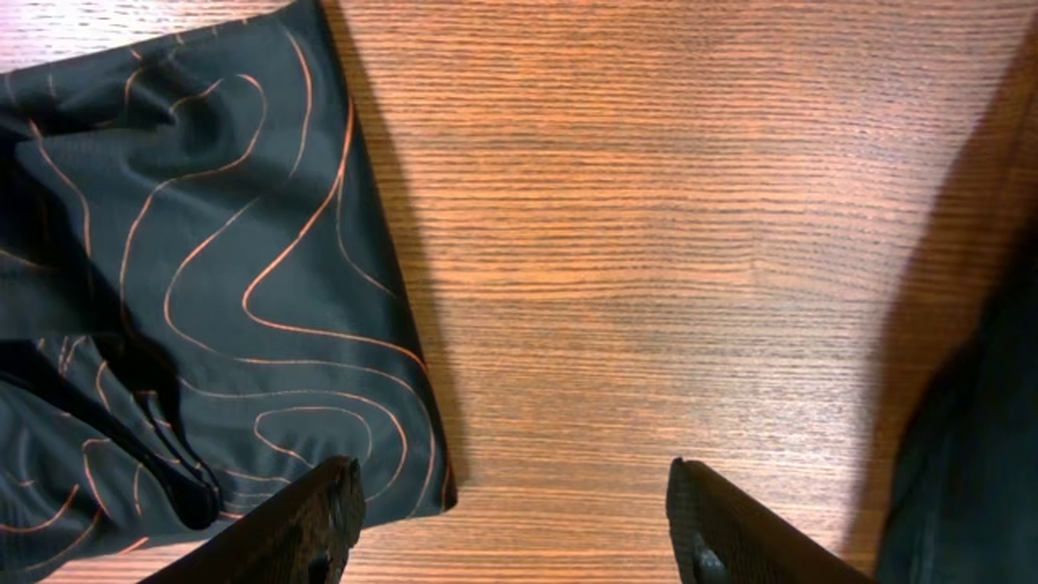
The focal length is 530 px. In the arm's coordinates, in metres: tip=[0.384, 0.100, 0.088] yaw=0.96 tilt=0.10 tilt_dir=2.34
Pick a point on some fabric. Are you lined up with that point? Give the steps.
Fabric: pixel (211, 354)
Spot straight below the gripper: (510, 296)
Offset right in the picture ≈ -0.113 m
Offset up in the picture ≈ -0.024 m
Picture right, in the arm's axes = (cos(yaw), sin(yaw)) = (cos(0.96), sin(0.96)) = (0.574, 0.819)
Picture up, in the arm's axes = (-sin(yaw), cos(yaw)) = (-0.819, 0.574)
Move = offset right · picture right + offset up · picture up = -0.113 · (0.574, 0.819) + (-0.024) · (-0.819, 0.574) = (-0.045, -0.106) m
Goal = tip + move = (0.384, 0.100) + (-0.045, -0.106) = (0.339, -0.006) m
Length of the move = √((-0.045)² + (-0.106)²) = 0.115 m
Lined up (within 0.02 m)? 0.115 ≥ 0.02, so no
